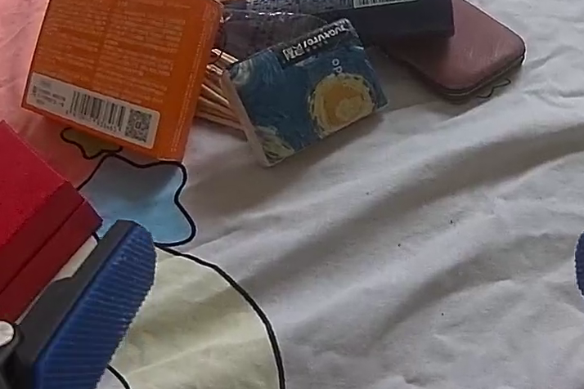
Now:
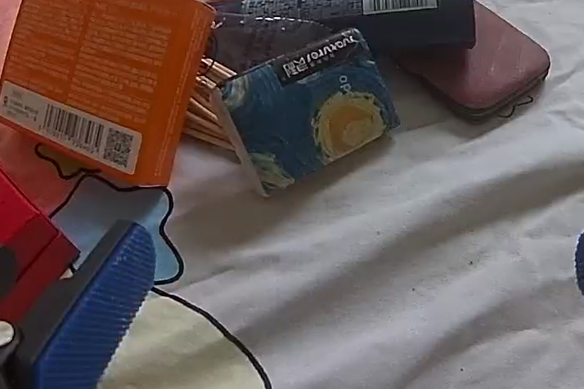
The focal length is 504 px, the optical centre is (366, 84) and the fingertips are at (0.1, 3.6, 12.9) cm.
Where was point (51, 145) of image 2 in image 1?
[77, 128]
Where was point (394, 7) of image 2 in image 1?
[381, 1]
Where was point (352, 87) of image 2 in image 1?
[343, 69]
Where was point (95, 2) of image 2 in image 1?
[117, 0]
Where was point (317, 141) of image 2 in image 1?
[313, 116]
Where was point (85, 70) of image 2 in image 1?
[108, 60]
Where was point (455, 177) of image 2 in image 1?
[437, 147]
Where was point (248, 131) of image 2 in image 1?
[253, 107]
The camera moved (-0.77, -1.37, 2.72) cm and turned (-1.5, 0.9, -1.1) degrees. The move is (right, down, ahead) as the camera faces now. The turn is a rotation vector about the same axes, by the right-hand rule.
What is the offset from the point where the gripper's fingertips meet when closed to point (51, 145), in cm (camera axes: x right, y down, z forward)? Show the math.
Match in image 1: (77, 128)
Lens distortion: too large to triangulate
Depth ≈ 18.3 cm
Right of the camera ≈ -13.4 cm
Down from the camera ≈ 2.6 cm
Offset = (right, down, depth) - fingertips = (-13.4, 2.6, 18.3) - (0.1, 3.6, 12.9) = (-13.5, -1.0, 5.4) cm
Would the fingertips close on that exact spot? no
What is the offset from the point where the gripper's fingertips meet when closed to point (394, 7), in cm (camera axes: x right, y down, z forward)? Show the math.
Match in image 1: (381, 1)
Lens distortion: small
Corrected for the turn = (381, 1) rotated by (1.5, -0.9, 1.1) degrees = (375, -12)
Shift in x = 375 - 394 = -19 px
Pixels from centre = 375 - 366 = 9 px
Depth = (focal length × move right - pixels from centre × move ahead) / shift = (504 × (-0.77) - 9 × 2.72) / (-19) = (-388.08 - 24.48) / (-19) = -412.56 / (-19) = 21.7 cm
Right of the camera = (x - centre x) × depth / focal length = (394 - 366) × 21.7 / 504 = 1.2 cm
Down from the camera = (y - centre y) × depth / focal length = (7 - 84) × 21.7 / 504 = -3.3 cm
Offset = (right, down, depth) - fingertips = (1.2, -3.3, 21.7) - (0.1, 3.6, 12.9) = (1.1, -6.9, 8.8) cm
Would the fingertips close on that exact spot? no
